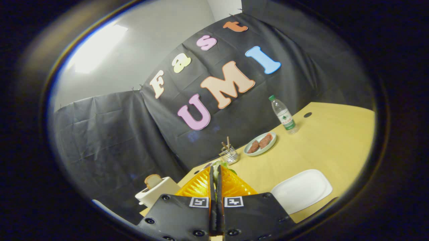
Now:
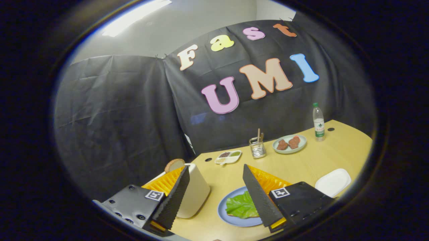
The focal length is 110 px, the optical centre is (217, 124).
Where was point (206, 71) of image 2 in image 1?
[176, 94]
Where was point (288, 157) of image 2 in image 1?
[257, 159]
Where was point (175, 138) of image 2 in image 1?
[167, 158]
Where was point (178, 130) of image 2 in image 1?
[168, 152]
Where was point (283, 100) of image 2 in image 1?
[250, 100]
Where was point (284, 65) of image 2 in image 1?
[241, 64]
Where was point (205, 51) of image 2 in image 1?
[170, 74]
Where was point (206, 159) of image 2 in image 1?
[195, 172]
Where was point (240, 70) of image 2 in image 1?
[201, 85]
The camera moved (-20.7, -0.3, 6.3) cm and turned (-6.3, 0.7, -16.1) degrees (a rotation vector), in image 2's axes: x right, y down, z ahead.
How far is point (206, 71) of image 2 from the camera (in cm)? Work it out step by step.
Match in image 1: (176, 94)
Lens distortion: too large to triangulate
Estimated depth ≈ 90.5 cm
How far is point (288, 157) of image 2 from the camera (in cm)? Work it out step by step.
Match in image 1: (257, 159)
Lens distortion: too large to triangulate
Estimated depth ≈ 42.5 cm
